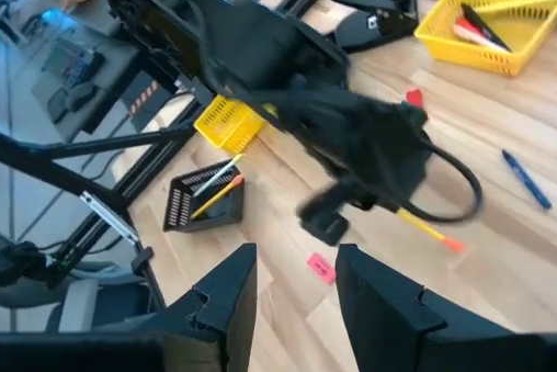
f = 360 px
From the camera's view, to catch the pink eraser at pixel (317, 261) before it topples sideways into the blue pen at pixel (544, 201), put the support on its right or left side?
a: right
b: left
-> a: right
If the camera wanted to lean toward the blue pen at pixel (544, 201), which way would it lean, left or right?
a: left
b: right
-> b: right
